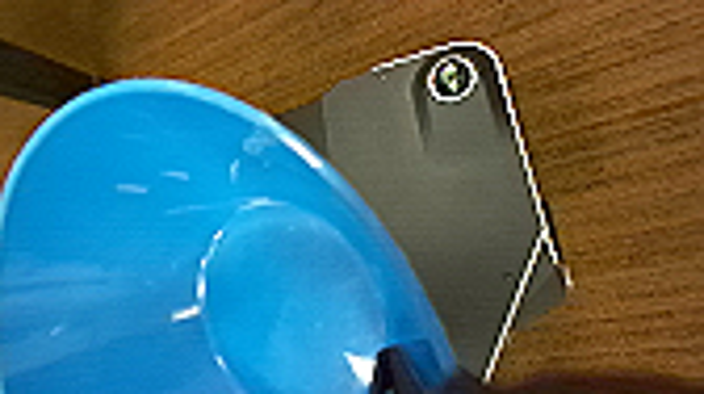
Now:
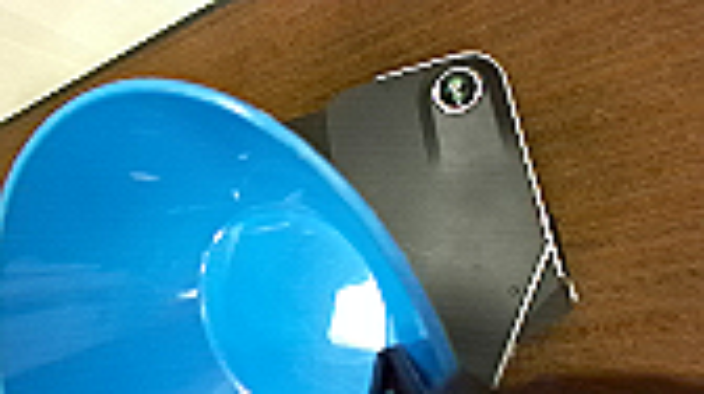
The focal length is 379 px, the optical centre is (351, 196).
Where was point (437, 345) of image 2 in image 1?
on the gripper
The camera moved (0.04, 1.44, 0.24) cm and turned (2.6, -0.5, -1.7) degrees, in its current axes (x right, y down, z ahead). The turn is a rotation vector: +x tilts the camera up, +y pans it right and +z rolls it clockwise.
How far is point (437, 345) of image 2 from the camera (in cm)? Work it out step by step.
In image 1: it moves with the camera, so can't triangulate
Depth by eye: about 10.4 cm
